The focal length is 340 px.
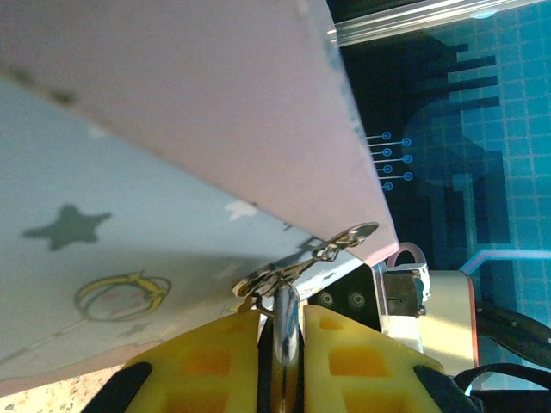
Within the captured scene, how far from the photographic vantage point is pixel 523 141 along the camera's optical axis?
606mm

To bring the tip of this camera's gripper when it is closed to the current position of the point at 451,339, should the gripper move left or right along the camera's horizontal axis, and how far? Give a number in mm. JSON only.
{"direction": "right", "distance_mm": 224}

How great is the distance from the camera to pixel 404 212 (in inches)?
26.26

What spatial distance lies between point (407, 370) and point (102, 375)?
149mm

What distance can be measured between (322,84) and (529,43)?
0.806 metres

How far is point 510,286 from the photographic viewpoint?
57.8cm

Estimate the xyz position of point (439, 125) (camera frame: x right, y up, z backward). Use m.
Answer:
(0.329, 0.162, -0.668)

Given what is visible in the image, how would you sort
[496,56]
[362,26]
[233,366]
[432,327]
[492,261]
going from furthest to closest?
[362,26] > [496,56] > [492,261] > [432,327] > [233,366]

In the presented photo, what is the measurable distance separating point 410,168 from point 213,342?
2.224 feet

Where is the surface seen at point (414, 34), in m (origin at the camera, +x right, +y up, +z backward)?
(0.300, 0.369, -0.716)

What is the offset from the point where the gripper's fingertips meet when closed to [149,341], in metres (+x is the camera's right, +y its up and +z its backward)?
(-0.037, -0.004, -0.002)

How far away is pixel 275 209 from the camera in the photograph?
64 mm

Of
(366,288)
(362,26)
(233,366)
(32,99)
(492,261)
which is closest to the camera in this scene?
(32,99)

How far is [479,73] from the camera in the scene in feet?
2.143

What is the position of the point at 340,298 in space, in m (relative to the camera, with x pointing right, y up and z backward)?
(0.035, -0.050, -0.181)

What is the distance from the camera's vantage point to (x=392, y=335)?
0.555 feet

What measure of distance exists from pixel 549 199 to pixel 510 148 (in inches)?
4.31

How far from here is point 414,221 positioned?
25.84 inches

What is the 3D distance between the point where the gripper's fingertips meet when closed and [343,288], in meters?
0.094

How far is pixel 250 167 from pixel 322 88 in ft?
0.051

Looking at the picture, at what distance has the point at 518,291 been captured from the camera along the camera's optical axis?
0.572 m

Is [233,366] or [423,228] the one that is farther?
[423,228]

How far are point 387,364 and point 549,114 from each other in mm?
740

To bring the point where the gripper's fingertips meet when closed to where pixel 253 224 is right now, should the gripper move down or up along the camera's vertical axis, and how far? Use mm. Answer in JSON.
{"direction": "up", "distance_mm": 31}

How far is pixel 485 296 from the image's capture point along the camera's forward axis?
589mm

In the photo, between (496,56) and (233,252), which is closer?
(233,252)

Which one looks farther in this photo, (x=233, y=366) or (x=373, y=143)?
(x=373, y=143)
